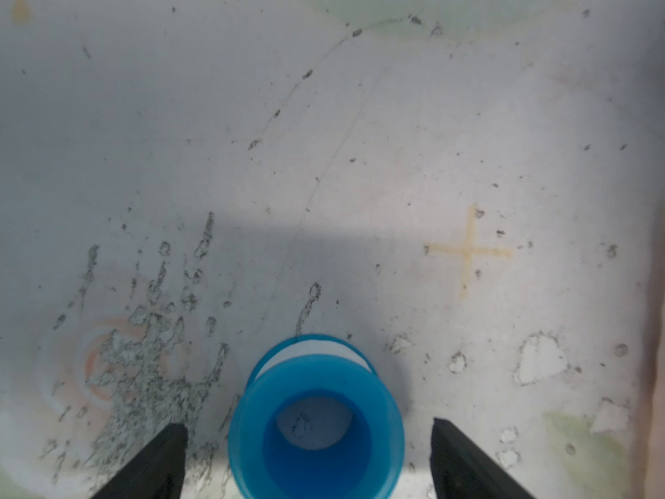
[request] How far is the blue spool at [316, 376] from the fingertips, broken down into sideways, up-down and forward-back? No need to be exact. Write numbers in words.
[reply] Right: three millimetres, up: twenty-two millimetres, back: zero millimetres
